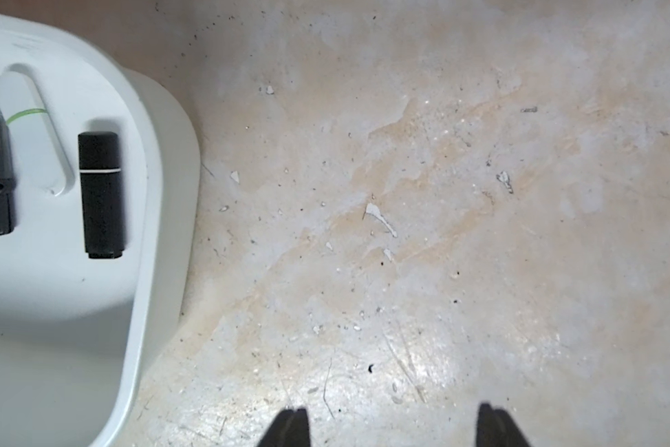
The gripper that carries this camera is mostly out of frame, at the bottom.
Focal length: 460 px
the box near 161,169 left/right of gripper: Left.
